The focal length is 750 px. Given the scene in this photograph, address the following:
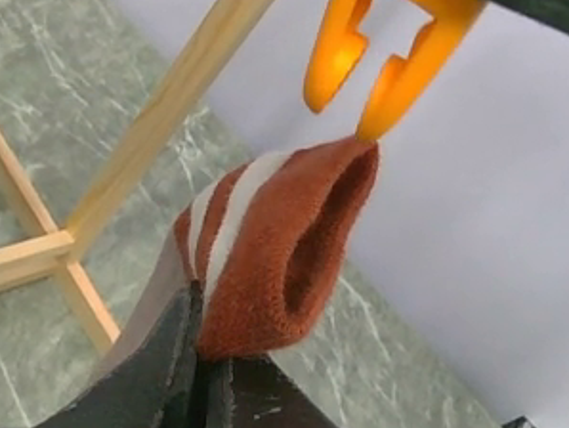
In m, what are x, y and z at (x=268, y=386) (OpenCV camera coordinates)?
(-0.002, 0.022, 0.096)

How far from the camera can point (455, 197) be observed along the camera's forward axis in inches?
30.16

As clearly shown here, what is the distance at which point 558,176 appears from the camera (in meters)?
0.711

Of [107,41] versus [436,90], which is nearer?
[436,90]

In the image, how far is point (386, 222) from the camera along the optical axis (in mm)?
813

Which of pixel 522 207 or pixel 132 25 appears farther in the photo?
pixel 132 25

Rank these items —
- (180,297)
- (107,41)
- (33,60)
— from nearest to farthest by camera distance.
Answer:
1. (180,297)
2. (33,60)
3. (107,41)

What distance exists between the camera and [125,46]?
80.0 centimetres

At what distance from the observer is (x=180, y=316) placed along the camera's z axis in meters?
0.128

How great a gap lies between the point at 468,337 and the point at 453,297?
5.0 centimetres

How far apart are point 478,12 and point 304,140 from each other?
72.1 cm

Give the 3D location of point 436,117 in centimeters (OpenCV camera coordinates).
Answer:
(14.8, -9.4, 74.2)

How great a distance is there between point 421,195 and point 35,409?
44.4cm

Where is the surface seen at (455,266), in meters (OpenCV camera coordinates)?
(0.179, 0.055, 0.796)

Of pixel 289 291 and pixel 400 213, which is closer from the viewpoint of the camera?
pixel 289 291

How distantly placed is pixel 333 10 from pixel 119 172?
0.410 metres

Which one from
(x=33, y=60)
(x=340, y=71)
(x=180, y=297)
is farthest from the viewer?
(x=33, y=60)

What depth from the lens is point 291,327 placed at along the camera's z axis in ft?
0.375

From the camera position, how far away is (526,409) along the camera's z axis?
82.8cm

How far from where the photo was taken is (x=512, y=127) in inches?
28.04

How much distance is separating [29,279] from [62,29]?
0.311m

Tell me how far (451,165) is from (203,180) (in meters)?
0.248

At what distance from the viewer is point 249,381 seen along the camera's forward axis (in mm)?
97
